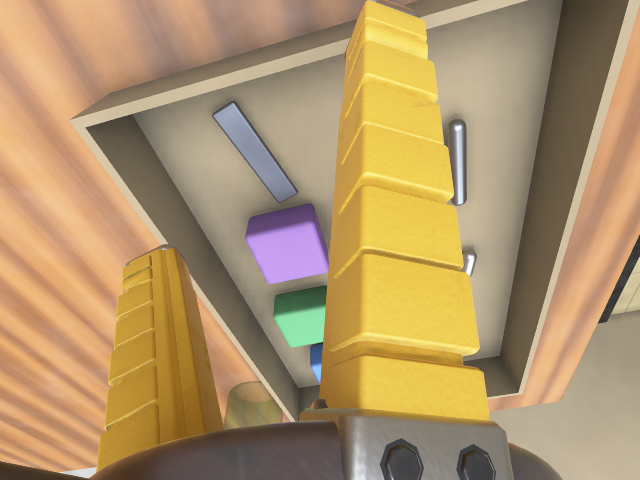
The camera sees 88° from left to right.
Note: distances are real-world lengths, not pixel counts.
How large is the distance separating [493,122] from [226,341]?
317 mm

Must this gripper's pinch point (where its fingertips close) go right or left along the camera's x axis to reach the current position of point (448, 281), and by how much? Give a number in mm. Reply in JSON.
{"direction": "right", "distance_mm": 21}

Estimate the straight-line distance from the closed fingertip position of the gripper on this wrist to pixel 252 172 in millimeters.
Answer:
109

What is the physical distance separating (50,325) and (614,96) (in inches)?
19.66

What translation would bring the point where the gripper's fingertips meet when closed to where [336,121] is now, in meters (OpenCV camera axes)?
(0.013, -0.068, 0.071)

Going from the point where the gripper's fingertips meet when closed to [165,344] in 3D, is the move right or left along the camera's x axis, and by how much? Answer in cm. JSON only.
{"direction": "left", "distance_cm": 4.3}

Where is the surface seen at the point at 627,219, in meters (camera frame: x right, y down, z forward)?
(0.251, -0.017, 0.273)

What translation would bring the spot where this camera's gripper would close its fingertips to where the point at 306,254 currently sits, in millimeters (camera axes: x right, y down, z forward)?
(-7, 18, 105)

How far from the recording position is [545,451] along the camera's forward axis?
1.33 m

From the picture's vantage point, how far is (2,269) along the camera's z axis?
0.28 metres

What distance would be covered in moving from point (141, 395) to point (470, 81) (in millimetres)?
223

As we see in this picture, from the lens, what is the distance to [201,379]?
92 millimetres

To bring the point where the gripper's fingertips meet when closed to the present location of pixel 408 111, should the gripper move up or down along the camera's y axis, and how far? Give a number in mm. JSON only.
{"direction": "up", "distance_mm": 18}

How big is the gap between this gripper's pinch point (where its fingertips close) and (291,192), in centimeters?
10.4

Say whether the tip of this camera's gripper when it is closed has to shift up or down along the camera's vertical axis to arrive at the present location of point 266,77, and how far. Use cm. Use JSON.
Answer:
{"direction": "up", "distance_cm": 8.7}

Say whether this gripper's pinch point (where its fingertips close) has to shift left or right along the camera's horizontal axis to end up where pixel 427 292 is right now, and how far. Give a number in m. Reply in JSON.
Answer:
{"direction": "right", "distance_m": 0.018}

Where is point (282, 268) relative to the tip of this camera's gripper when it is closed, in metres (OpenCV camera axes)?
(-0.026, 0.029, 0.113)

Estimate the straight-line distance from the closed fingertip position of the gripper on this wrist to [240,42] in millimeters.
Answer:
116

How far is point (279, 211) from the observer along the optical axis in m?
0.25

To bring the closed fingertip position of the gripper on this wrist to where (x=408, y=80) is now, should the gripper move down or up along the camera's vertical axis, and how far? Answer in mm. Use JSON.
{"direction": "up", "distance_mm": 26}
